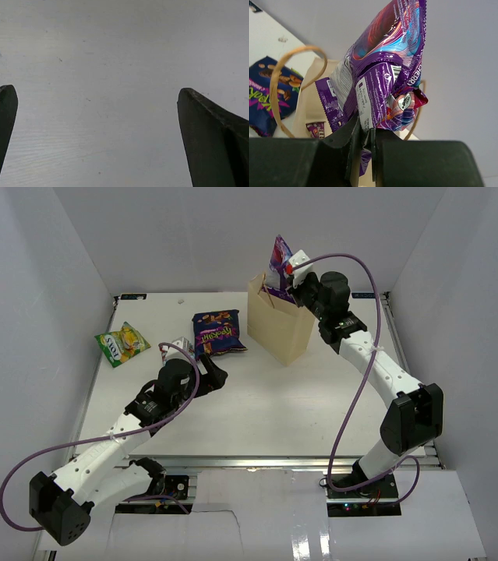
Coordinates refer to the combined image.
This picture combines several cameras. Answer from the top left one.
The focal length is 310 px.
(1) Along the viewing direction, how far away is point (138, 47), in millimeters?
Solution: Roughly 395 mm from the viewpoint.
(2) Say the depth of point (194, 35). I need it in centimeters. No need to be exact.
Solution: About 46 cm.
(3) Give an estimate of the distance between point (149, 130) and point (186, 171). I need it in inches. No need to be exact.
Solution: I'd say 4 in.
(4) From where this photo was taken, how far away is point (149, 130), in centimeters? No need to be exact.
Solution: Approximately 41 cm.
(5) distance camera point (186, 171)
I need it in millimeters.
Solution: 452 mm or so.
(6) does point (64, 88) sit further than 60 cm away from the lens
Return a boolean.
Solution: false
